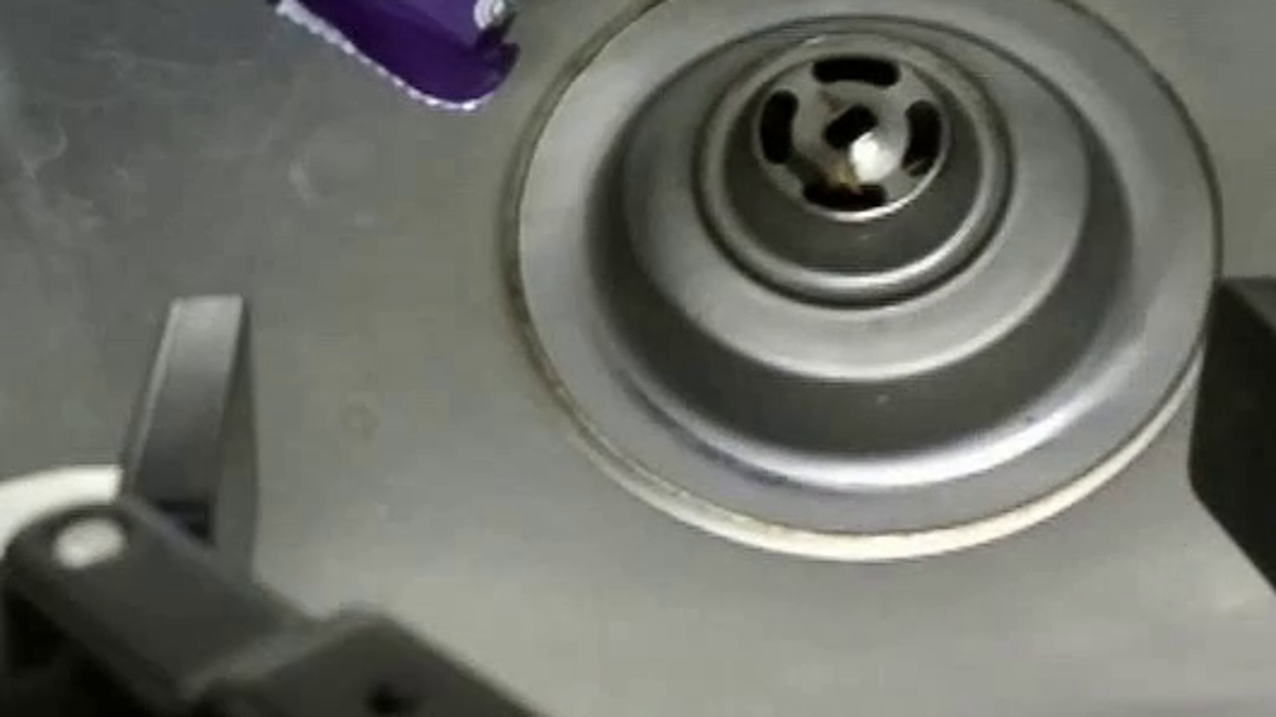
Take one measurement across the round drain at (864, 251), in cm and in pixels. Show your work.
True size: about 11.3 cm
Edge pixels: (514, 251), (1214, 251)
Apparent size = 1214 - 514 = 700 px
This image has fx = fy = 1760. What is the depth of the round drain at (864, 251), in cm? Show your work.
Distance from the camera = focal length * true size / apparent size = 1760 * 11.3 / 700 = 28.4 cm
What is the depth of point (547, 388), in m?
0.317
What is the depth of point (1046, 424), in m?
0.306
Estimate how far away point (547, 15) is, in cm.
28.1
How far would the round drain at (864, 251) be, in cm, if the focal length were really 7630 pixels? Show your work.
Distance from the camera = focal length * true size / apparent size = 7630 * 11.3 / 700 = 123.2 cm
